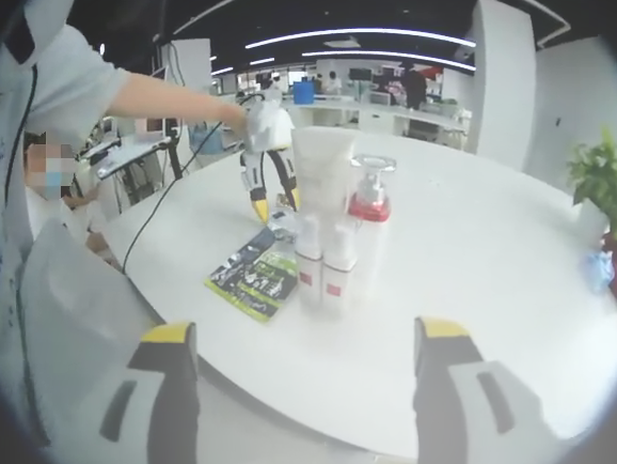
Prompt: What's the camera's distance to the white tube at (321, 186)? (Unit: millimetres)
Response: 197 mm

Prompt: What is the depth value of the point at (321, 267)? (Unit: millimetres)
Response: 207 mm

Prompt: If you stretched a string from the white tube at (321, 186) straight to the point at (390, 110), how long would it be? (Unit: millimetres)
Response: 2693 mm

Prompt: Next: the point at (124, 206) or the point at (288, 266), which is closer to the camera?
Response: the point at (288, 266)

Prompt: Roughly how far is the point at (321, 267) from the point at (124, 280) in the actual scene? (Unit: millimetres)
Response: 333 mm

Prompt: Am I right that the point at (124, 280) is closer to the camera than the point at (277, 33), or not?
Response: yes

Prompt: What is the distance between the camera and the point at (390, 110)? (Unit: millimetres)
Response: 2279 mm

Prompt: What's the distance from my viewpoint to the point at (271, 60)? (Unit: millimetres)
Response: 4306 mm

